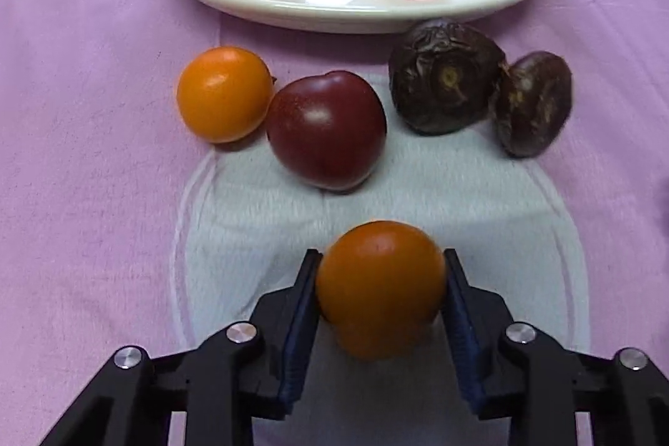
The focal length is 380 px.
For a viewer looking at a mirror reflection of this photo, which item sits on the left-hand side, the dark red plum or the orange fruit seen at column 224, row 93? the dark red plum
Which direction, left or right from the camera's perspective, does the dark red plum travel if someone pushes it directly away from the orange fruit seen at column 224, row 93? right
